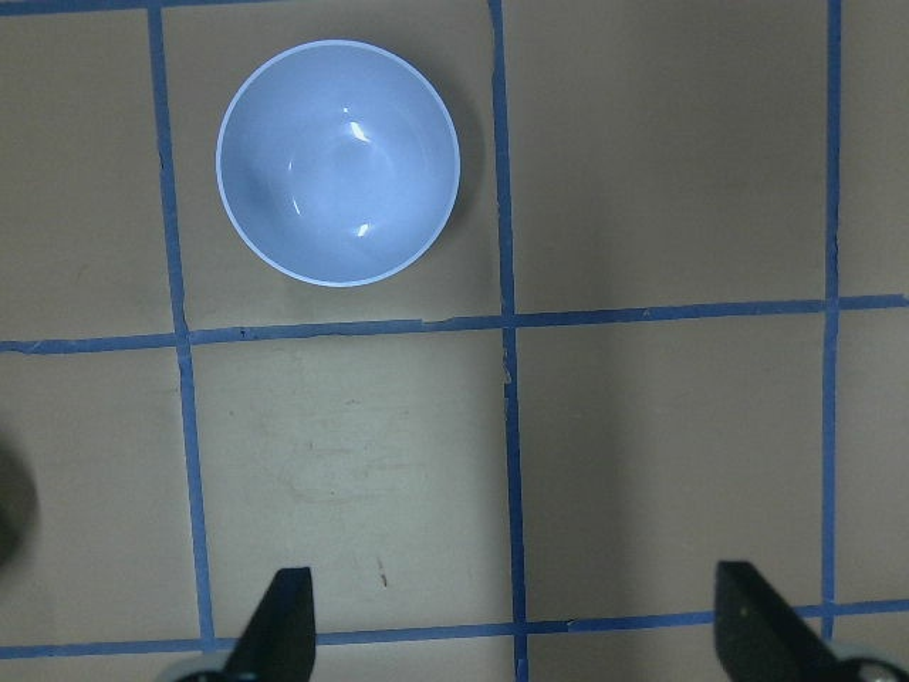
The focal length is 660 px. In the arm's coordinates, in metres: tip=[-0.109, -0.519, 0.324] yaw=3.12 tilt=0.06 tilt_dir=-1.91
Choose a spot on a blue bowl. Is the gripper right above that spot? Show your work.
Blue bowl: at (338, 162)
Where the gripper would land: (470, 396)
Offset right in the picture: about -0.091 m
Offset up in the picture: about 0.170 m
Picture right, in the arm's axes = (cos(yaw), sin(yaw)) = (cos(3.12), sin(3.12)) = (-1.000, 0.022)
Picture up, in the arm's axes = (-sin(yaw), cos(yaw)) = (-0.022, -1.000)
Move = offset right * picture right + offset up * picture up = -0.091 * (-1.000, 0.022) + 0.170 * (-0.022, -1.000) = (0.087, -0.172) m
Goal = tip + move = (-0.109, -0.519) + (0.087, -0.172) = (-0.022, -0.691) m
Length of the move = sqrt(0.087^2 + (-0.172)^2) = 0.193 m
Lined up (within 0.02 m)? 0.193 >= 0.02, so no
